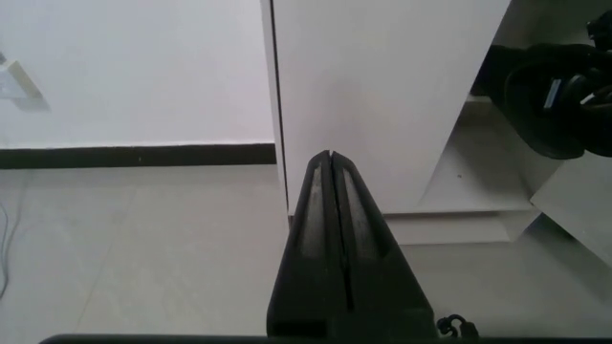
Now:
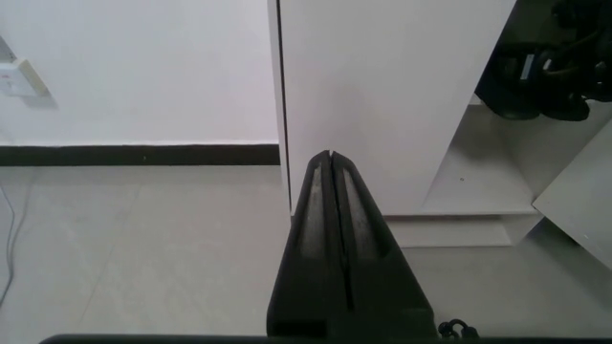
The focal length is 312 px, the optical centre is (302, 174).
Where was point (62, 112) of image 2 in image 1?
[55, 113]
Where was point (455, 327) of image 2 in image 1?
[454, 322]
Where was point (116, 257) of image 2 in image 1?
[112, 259]
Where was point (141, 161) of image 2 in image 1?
[136, 162]
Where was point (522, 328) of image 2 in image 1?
[520, 324]
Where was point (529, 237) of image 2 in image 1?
[527, 233]
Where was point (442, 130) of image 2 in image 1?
[438, 128]
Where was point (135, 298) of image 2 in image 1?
[132, 301]
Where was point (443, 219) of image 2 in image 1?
[440, 216]
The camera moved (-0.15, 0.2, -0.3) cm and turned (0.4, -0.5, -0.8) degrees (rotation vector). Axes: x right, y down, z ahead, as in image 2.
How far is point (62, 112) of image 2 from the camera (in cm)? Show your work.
Match in image 1: (55, 113)
Lens distortion: small
With the camera's turn undone = (55, 113) rotated by (-0.4, 0.5, 0.8) degrees = (61, 112)
Parallax in x = 61 − 62 = -1 px, too small to triangulate
Depth ≈ 59.7 cm
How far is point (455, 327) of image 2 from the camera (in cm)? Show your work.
Match in image 1: (454, 322)
Lens distortion: small
With the camera's turn undone = (454, 322) rotated by (-0.4, 0.5, 0.8) degrees = (456, 327)
Parallax in x = 456 − 455 = 1 px, too small to triangulate
Depth ≈ 49.6 cm
